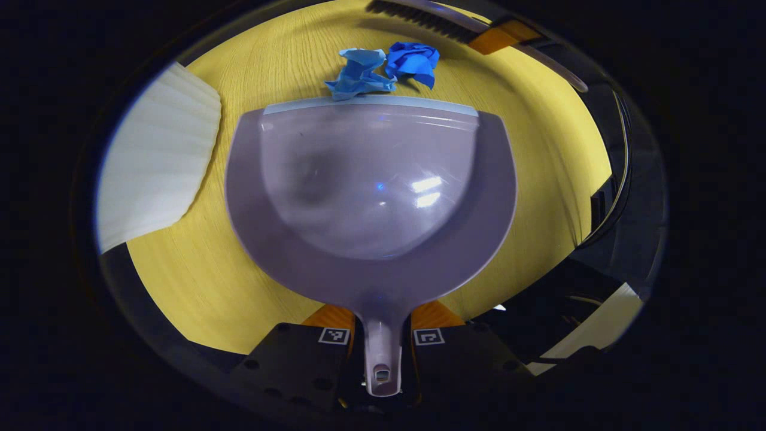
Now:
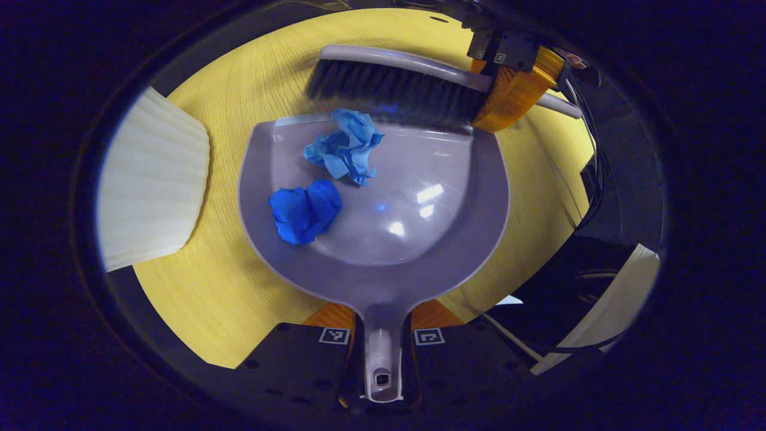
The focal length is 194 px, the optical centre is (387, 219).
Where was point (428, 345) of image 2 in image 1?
on the gripper
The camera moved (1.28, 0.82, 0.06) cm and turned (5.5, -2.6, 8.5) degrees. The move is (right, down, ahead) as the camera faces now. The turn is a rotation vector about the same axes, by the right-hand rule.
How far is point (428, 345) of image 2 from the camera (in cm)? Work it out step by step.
Match in image 1: it moves with the camera, so can't triangulate
Estimated depth ≈ 6.5 cm
